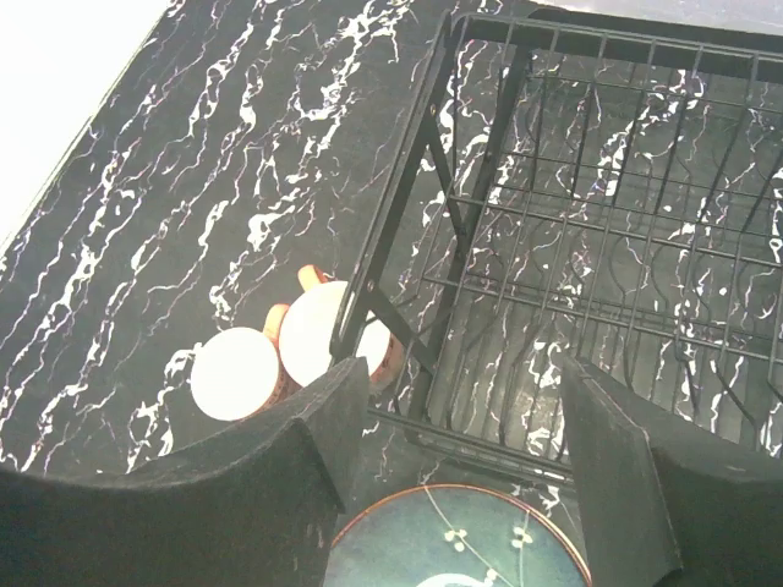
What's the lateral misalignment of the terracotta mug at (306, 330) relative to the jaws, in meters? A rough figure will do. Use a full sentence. In the left-right direction, the terracotta mug at (306, 330) is displaced from the claw by 0.11 m to the left.
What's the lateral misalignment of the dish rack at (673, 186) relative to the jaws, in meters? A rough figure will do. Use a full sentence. In the left-right direction, the dish rack at (673, 186) is displaced from the claw by 0.20 m to the right.
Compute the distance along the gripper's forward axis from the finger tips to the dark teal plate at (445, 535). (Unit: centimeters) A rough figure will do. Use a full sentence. The gripper's remaining advance to be level with the dark teal plate at (445, 535) is 3 cm.
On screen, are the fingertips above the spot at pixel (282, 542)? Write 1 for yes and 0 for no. 1.
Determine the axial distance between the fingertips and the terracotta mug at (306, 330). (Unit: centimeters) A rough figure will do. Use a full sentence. Moving straight along its axis, the tool tip reaches the level of the terracotta mug at (306, 330) after 15 cm.
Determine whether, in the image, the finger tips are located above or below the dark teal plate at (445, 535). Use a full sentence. The finger tips appear above the dark teal plate at (445, 535) in the image.
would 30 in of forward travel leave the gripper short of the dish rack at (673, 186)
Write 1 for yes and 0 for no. 0
